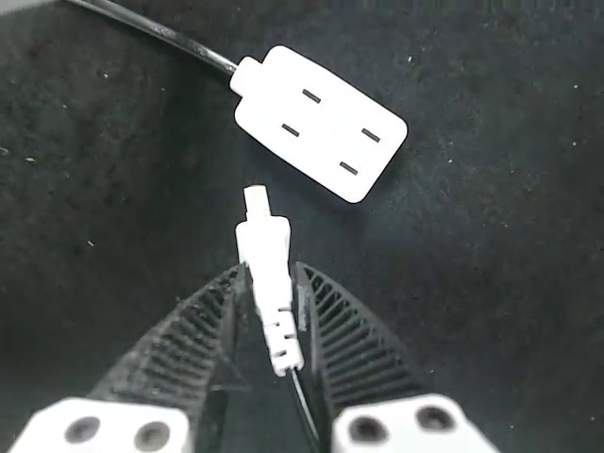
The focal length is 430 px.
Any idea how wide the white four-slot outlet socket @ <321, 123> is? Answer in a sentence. The width of the white four-slot outlet socket @ <321, 123> is 0.030 m.
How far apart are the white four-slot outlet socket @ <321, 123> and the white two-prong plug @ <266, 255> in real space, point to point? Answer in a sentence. The segment joining the white four-slot outlet socket @ <321, 123> and the white two-prong plug @ <266, 255> has a length of 0.043 m.
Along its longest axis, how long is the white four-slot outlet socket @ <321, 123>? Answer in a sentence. In real life, the white four-slot outlet socket @ <321, 123> is about 0.055 m long.
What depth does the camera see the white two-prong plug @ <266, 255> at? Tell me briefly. The white two-prong plug @ <266, 255> sits 0.123 m from the camera.
